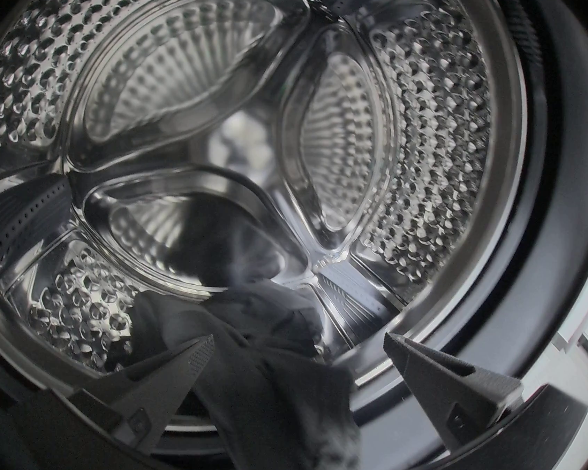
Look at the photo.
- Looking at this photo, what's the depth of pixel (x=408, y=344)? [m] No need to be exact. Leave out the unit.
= 0.07
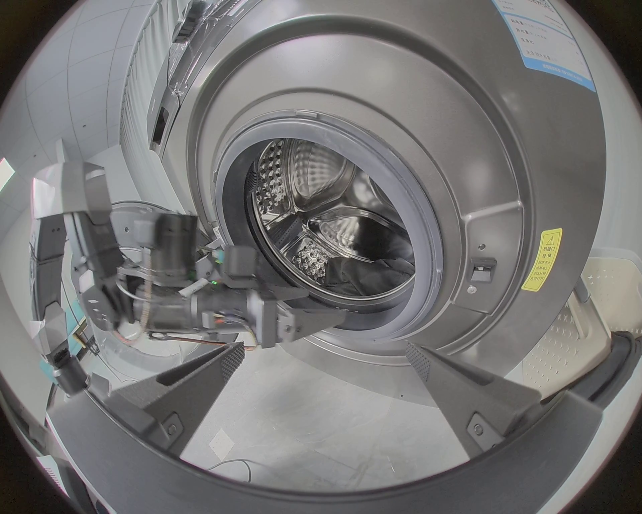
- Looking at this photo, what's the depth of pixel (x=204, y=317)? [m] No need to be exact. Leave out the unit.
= 0.14
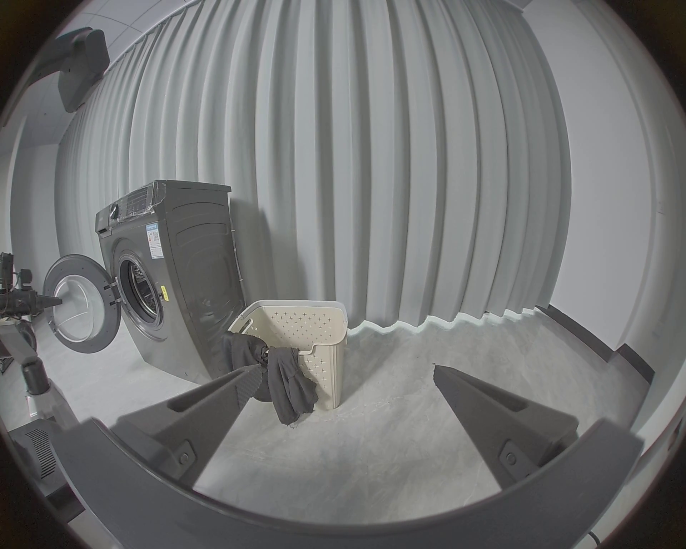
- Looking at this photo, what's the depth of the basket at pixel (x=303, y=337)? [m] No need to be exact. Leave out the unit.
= 0.78
